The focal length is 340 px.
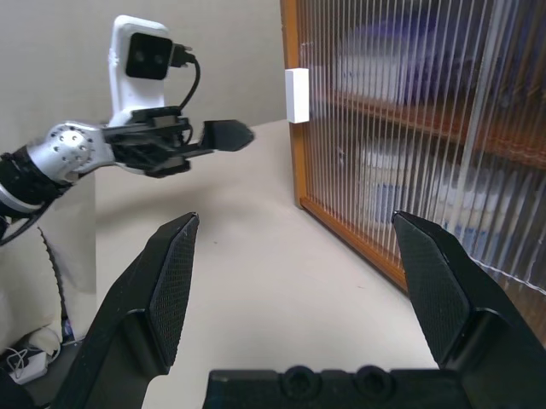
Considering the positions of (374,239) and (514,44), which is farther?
(374,239)

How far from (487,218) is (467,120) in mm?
65

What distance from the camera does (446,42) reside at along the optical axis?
0.676 feet

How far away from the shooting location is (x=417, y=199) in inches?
10.46

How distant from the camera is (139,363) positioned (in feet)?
0.23

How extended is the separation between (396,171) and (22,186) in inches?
14.67

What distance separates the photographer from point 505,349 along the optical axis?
0.207 feet

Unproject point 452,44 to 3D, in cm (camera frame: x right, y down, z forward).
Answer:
(11.2, -9.7, 20.3)

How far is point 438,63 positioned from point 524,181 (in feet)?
0.29

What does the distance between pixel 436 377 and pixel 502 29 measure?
0.19 meters

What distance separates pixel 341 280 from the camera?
34.0 centimetres

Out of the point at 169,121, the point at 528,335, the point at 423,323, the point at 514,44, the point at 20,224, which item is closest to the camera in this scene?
the point at 528,335

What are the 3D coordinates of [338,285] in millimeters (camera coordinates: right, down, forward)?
(69, 81, 336)

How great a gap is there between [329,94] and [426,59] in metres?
0.12

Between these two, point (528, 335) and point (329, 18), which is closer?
point (528, 335)

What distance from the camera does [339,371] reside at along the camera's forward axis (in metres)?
0.06

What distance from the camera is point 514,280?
0.22 meters

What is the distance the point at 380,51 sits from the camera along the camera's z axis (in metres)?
0.26

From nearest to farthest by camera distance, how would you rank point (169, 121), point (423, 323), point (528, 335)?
1. point (528, 335)
2. point (423, 323)
3. point (169, 121)

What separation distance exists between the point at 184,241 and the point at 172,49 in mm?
263

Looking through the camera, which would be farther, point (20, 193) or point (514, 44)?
point (20, 193)

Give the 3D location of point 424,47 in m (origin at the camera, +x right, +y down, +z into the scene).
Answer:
(0.104, -0.105, 0.223)

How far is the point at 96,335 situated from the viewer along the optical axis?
6.3cm
